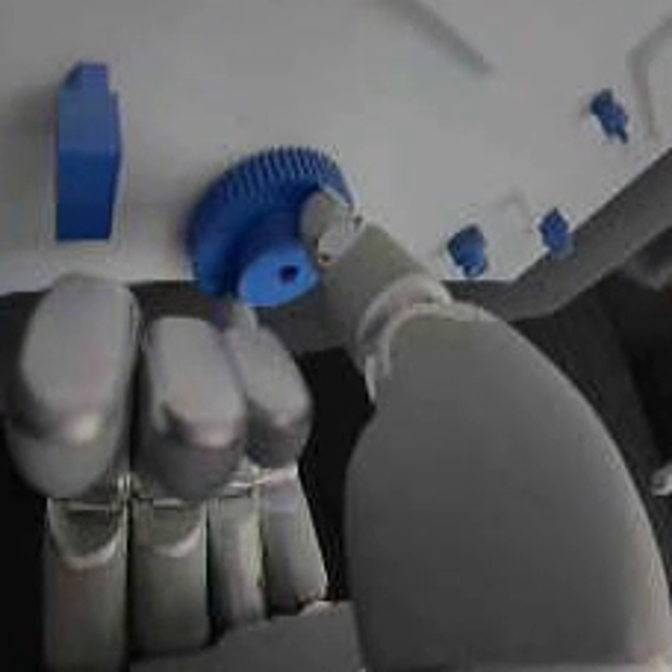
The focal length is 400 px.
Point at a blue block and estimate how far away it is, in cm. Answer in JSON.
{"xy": [84, 154], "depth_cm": 5.9}
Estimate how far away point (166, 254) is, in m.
0.132
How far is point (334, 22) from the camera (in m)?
0.084
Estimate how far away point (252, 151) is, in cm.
11.1
